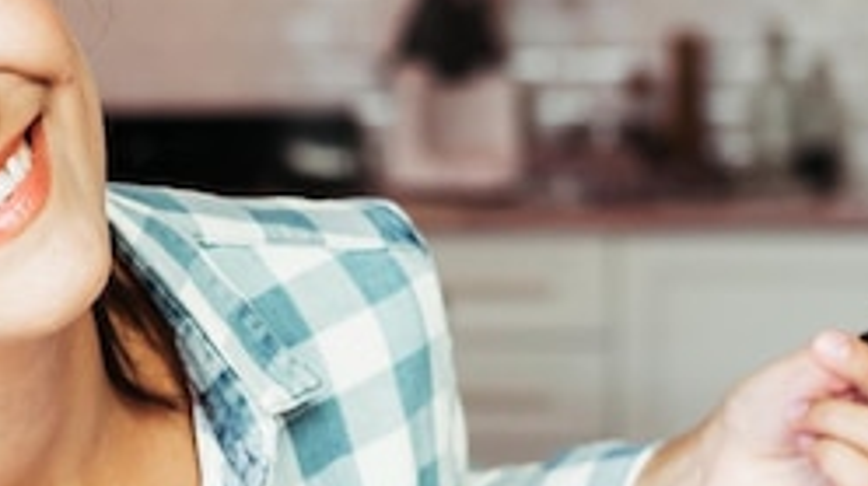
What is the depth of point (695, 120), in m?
5.238
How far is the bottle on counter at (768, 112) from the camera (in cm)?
518.8
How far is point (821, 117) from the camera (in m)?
5.203
